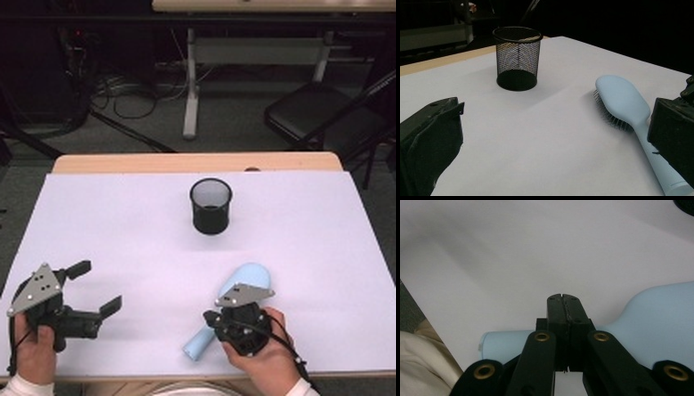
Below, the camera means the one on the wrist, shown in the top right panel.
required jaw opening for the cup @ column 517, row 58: 7.6cm
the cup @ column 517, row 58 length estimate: 12.5cm
